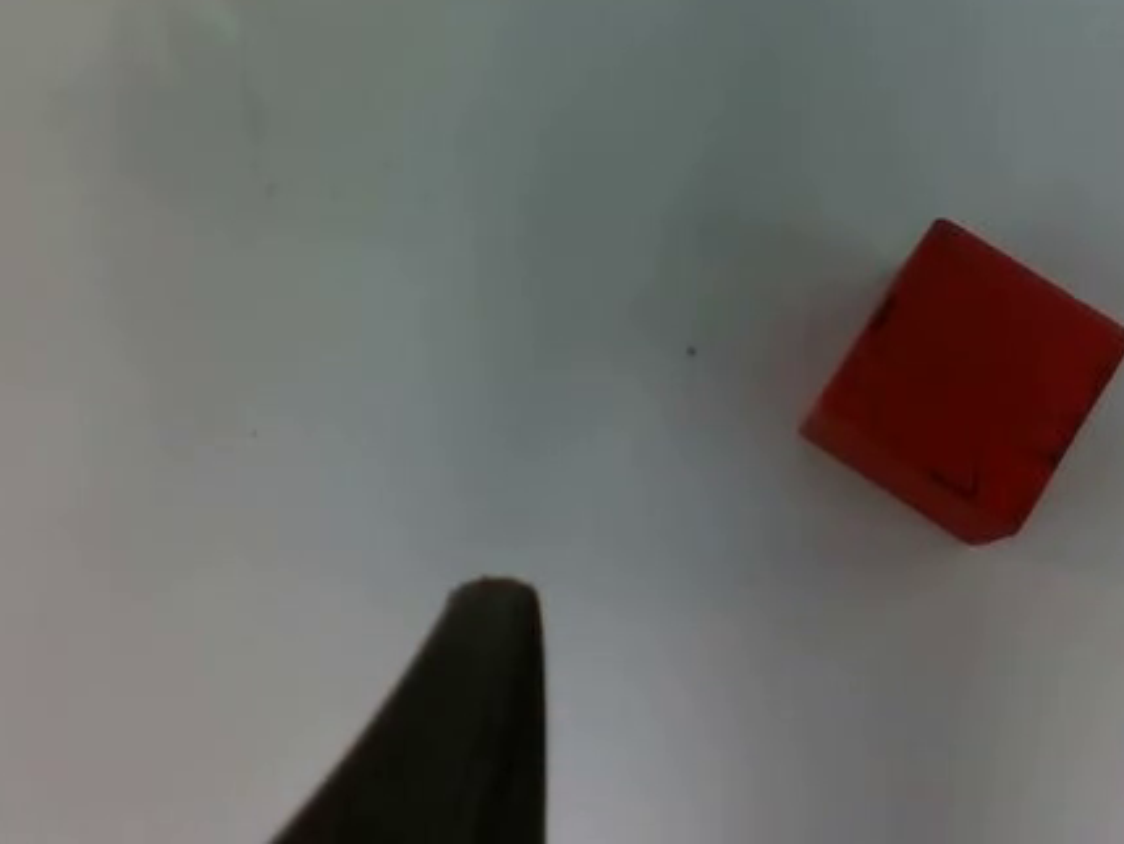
Edge to edge, the red block at [960, 399] spans five centimetres.
From the viewpoint of this photo, the red block at [960, 399] is thirty-four centimetres away.
